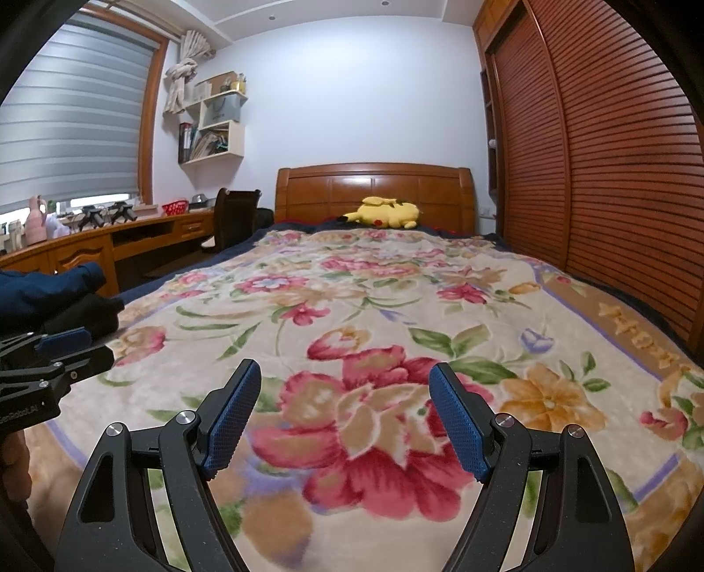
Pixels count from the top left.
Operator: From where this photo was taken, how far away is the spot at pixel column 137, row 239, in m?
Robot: 1.182 m or so.
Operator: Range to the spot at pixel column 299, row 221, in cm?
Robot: 184.3 cm, roughly.
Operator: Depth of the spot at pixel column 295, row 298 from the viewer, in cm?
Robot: It's 64.1 cm away.
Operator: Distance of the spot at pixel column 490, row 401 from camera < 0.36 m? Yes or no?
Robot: Yes
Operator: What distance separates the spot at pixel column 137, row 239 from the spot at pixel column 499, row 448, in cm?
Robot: Straight line: 169.3 cm.
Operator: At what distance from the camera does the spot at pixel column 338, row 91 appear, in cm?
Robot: Estimated at 172.2 cm.
